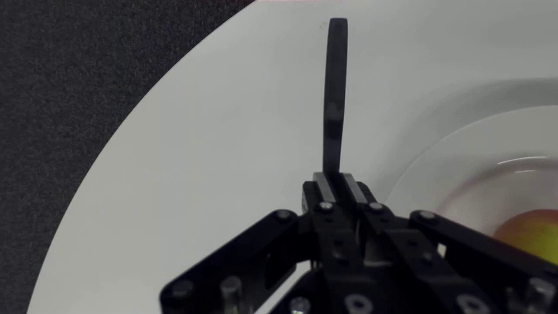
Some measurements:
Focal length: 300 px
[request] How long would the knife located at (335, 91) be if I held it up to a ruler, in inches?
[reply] ~3.3 inches.
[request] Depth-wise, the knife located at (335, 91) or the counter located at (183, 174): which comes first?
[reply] The knife.
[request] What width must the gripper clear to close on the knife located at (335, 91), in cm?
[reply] ~1.2 centimetres.
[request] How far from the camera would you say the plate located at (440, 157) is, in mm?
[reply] ~240 millimetres.
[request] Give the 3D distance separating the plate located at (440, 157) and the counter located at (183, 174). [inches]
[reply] ~9.7 inches.
